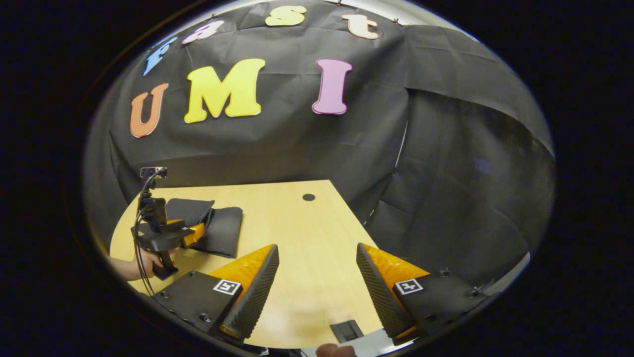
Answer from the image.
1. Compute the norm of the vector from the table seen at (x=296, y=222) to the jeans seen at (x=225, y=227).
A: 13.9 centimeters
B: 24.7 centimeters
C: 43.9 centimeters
B
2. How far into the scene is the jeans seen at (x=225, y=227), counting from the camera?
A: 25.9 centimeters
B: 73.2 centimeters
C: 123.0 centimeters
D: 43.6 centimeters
D
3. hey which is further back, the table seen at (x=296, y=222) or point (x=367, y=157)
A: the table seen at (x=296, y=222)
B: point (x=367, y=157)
B
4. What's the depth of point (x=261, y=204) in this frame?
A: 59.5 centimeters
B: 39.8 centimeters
A
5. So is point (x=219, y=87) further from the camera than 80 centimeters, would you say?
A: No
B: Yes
A
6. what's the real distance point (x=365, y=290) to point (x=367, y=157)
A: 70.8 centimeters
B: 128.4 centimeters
A
